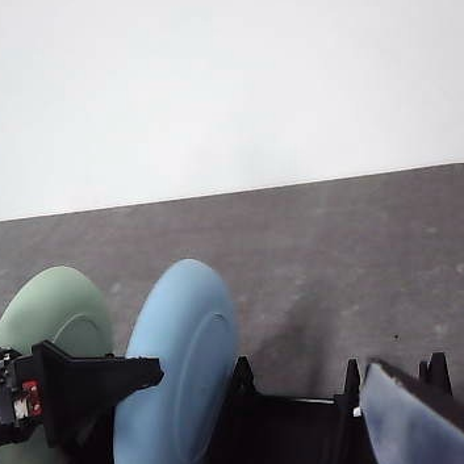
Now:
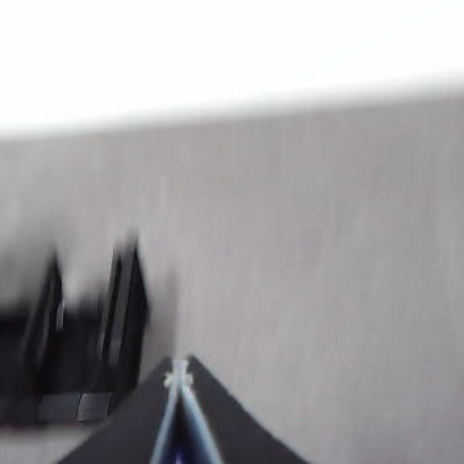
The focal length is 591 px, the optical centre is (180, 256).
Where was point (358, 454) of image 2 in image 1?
out of view
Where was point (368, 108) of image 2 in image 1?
out of view
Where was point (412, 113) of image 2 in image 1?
out of view
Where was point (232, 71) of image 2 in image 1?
out of view
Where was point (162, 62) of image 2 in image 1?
[456, 116]
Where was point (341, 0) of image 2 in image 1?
out of view
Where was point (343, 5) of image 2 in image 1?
out of view
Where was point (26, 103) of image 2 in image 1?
[307, 164]
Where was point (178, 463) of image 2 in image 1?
on the gripper
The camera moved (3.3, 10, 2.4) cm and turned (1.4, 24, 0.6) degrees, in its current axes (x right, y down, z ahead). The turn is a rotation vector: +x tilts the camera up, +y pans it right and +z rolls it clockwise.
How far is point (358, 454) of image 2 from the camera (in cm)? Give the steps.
Same point in image 1: out of view, so can't triangulate
Depth by eye ≈ 38.3 cm
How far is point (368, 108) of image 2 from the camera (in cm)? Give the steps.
Same point in image 1: out of view, so can't triangulate
Depth by eye ≈ 73.9 cm
